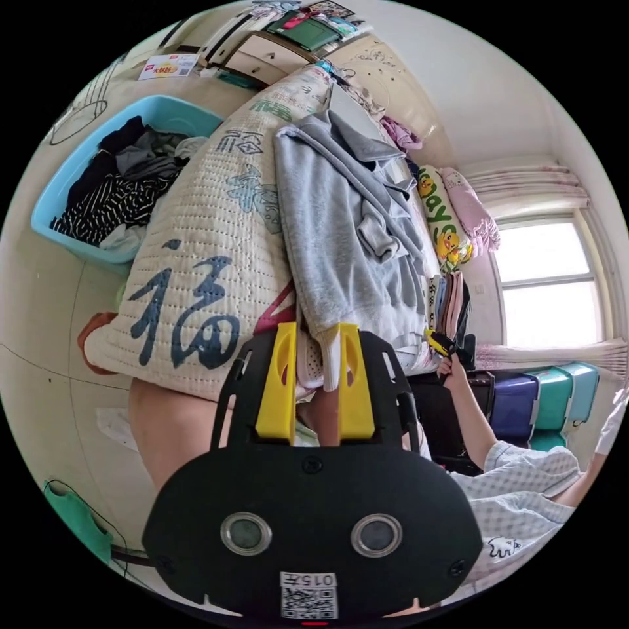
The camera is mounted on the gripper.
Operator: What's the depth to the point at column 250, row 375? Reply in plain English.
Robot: About 8.1 centimeters.
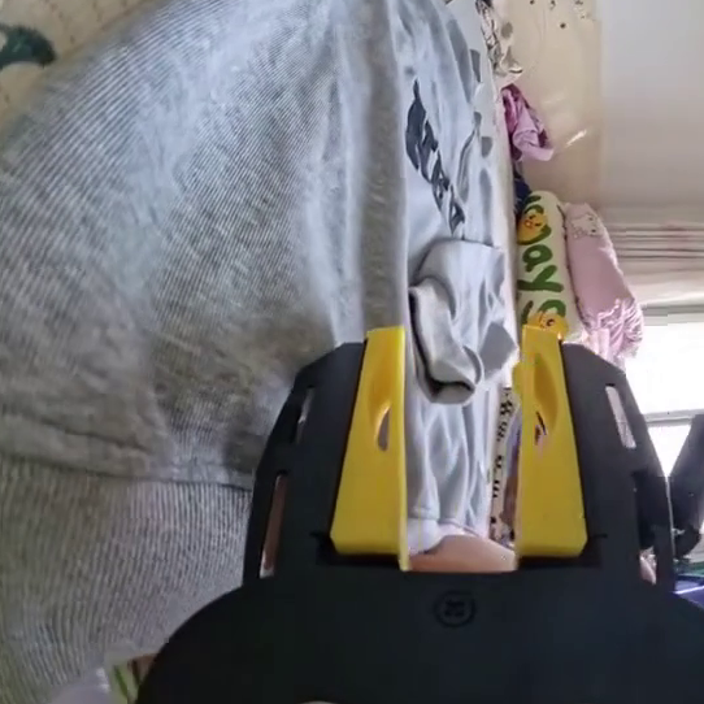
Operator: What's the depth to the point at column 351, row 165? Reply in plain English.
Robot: About 19.7 centimeters.
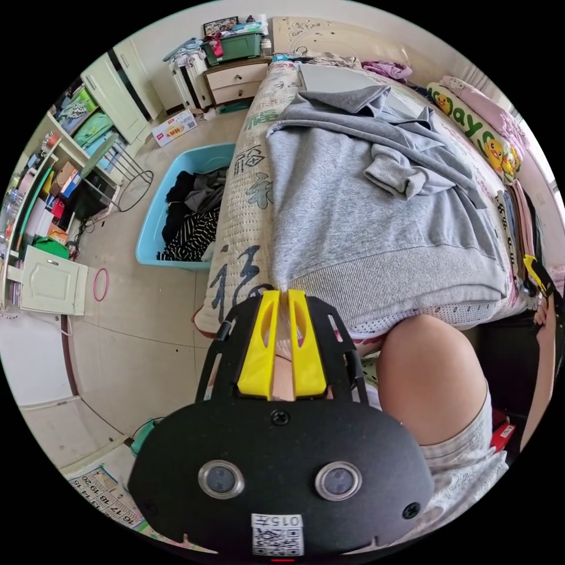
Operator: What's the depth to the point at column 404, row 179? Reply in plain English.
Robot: About 17.5 centimeters.
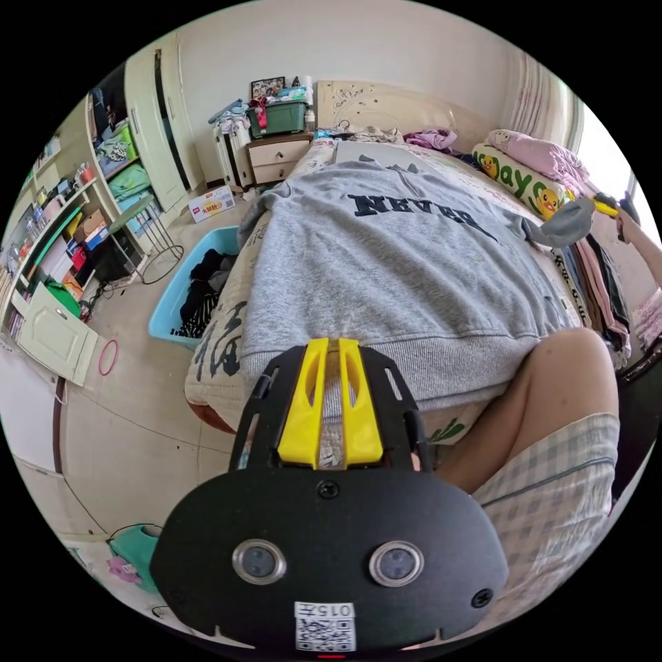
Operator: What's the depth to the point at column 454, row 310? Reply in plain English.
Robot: About 20.0 centimeters.
